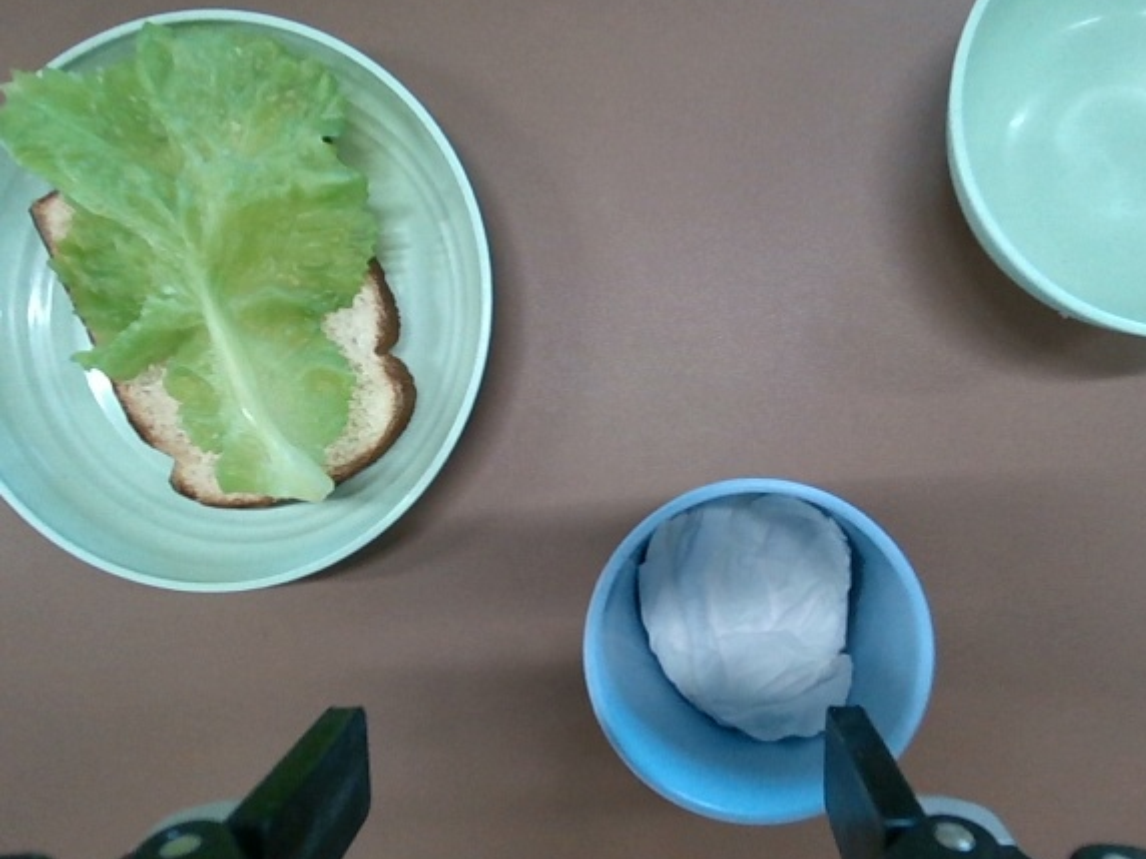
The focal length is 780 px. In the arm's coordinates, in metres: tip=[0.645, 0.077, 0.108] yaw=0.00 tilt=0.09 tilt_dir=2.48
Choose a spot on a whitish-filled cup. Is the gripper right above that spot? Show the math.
Whitish-filled cup: at (714, 771)
Spot straight below the gripper: (610, 691)
Offset right in the image ~ 0.024 m
Offset up in the image ~ -0.025 m
Image right, in the arm's axes = (cos(yaw), sin(yaw)) = (cos(0.00), sin(0.00)) = (1.000, 0.000)
Image up, in the arm's axes = (-sin(yaw), cos(yaw)) = (0.000, 1.000)
Move = offset right * image right + offset up * image up = 0.024 * (1.000, 0.000) + (-0.025) * (0.000, 1.000) = (0.024, -0.025) m
New position = tip + move = (0.645, 0.077) + (0.024, -0.025) = (0.669, 0.052) m
Length of the move = sqrt(0.024**2 + (-0.025)**2) = 0.035 m
Lined up (within 0.02 m)? 0.035 >= 0.02, so no
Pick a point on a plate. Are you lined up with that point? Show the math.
Plate: at (83, 477)
Spot straight below the gripper: (610, 691)
Offset right in the image ~ -0.202 m
Offset up in the image ~ 0.046 m
Image right, in the arm's axes = (cos(yaw), sin(yaw)) = (cos(0.00), sin(0.00)) = (1.000, 0.000)
Image up, in the arm's axes = (-sin(yaw), cos(yaw)) = (0.000, 1.000)
Move = offset right * image right + offset up * image up = -0.202 * (1.000, 0.000) + 0.046 * (0.000, 1.000) = (-0.202, 0.046) m
New position = tip + move = (0.645, 0.077) + (-0.202, 0.046) = (0.443, 0.123) m
Length of the move = sqrt((-0.202)**2 + 0.046**2) = 0.207 m
Lined up (within 0.02 m)? 0.207 >= 0.02, so no
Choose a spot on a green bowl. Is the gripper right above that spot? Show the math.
Green bowl: at (1114, 93)
Spot straight below the gripper: (610, 691)
Offset right in the image ~ 0.160 m
Offset up in the image ~ 0.169 m
Image right, in the arm's axes = (cos(yaw), sin(yaw)) = (cos(0.00), sin(0.00)) = (1.000, 0.000)
Image up, in the arm's axes = (-sin(yaw), cos(yaw)) = (0.000, 1.000)
Move = offset right * image right + offset up * image up = 0.160 * (1.000, 0.000) + 0.169 * (0.000, 1.000) = (0.160, 0.169) m
New position = tip + move = (0.645, 0.077) + (0.160, 0.169) = (0.805, 0.246) m
Length of the move = sqrt(0.160**2 + 0.169**2) = 0.233 m
Lined up (within 0.02 m)? 0.233 >= 0.02, so no
